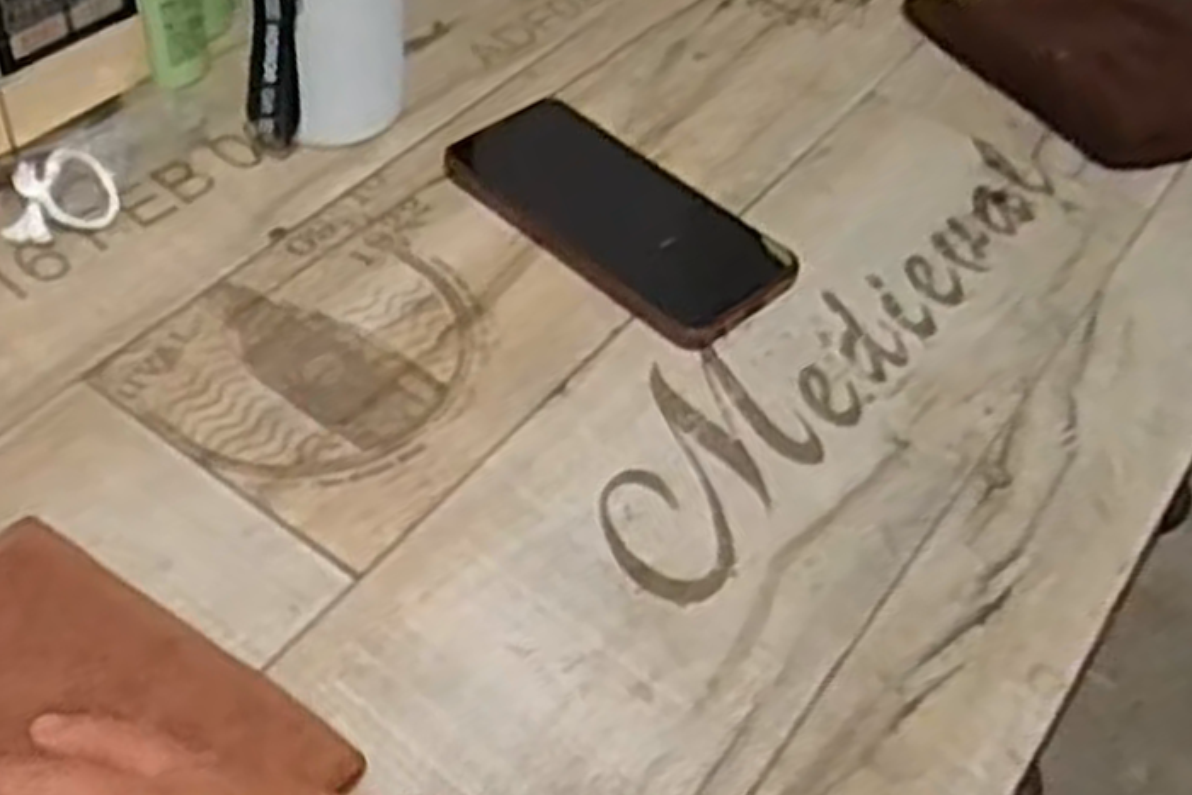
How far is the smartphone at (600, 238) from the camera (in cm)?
62.5
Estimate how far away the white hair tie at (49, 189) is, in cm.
60.8
